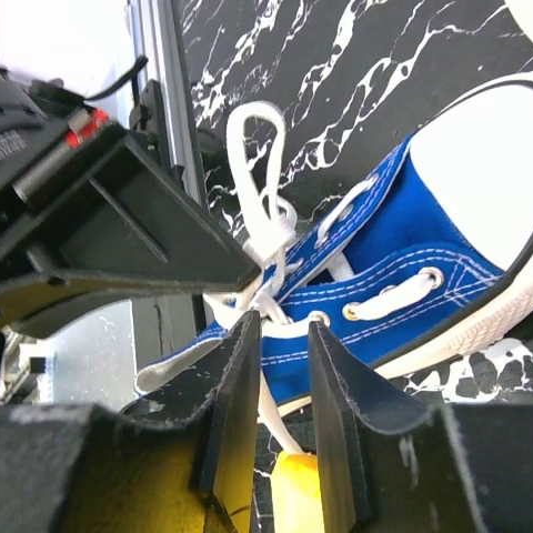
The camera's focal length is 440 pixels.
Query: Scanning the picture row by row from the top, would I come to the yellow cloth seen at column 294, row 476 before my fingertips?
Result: No
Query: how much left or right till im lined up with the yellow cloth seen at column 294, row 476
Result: Right by 0.6 centimeters
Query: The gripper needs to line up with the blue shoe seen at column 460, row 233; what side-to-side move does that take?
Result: Right by 6.5 centimeters
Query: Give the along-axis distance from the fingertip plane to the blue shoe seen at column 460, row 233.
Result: 2.9 centimeters
